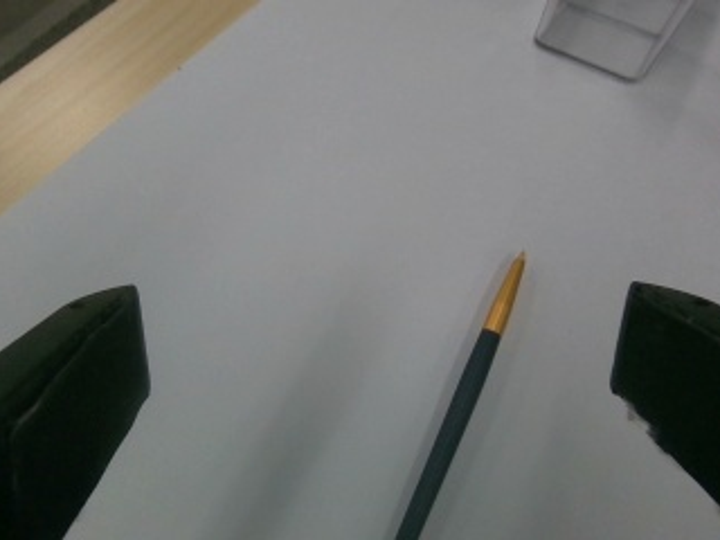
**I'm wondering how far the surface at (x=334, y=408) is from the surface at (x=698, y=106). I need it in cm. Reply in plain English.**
The real-world distance between the surface at (x=698, y=106) and the surface at (x=334, y=408) is approximately 23 centimetres.

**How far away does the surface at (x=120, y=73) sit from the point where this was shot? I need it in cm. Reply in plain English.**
The surface at (x=120, y=73) appears at a camera distance of 28 centimetres.

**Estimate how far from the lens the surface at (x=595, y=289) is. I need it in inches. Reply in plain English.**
Relative to the camera, the surface at (x=595, y=289) sits at a depth of 8 inches.

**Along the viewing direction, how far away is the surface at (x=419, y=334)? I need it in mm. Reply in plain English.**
The estimated depth of the surface at (x=419, y=334) from the camera is 187 millimetres.

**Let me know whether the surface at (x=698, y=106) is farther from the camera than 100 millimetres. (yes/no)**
yes

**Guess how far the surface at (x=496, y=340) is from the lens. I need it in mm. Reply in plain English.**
Seen from the camera, the surface at (x=496, y=340) lies at a depth of 180 millimetres.

